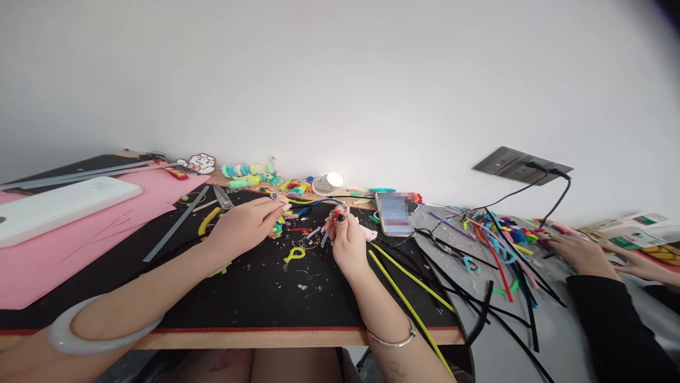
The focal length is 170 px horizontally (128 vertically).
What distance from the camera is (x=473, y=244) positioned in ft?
1.448

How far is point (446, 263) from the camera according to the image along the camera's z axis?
1.200 feet

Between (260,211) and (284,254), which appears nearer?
(260,211)

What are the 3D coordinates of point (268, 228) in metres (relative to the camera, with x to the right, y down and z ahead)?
(-0.104, 0.071, 0.243)

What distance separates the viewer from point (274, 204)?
0.841ft

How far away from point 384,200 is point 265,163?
32.6 cm

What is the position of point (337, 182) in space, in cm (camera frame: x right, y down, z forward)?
(-0.5, -2.9, 40.7)

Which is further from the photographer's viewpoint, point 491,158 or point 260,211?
point 491,158

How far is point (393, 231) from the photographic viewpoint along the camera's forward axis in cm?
38.7

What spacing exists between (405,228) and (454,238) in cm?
16.2

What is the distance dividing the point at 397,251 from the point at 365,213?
0.135m

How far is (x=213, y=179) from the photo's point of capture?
394 mm

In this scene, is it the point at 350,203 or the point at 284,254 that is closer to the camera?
the point at 284,254

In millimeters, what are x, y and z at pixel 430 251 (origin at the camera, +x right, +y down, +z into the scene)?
(208, 182, 385)

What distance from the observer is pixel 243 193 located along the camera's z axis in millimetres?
383

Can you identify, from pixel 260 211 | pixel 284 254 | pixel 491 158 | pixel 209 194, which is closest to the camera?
pixel 260 211

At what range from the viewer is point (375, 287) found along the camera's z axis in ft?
0.770

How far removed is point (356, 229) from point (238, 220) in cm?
16.8

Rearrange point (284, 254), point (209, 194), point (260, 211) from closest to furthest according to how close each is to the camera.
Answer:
1. point (260, 211)
2. point (284, 254)
3. point (209, 194)

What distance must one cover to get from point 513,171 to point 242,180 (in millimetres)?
701

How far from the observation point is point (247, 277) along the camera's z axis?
0.247 metres

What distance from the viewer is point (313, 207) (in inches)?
15.47

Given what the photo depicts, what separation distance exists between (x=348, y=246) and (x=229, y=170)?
357 millimetres
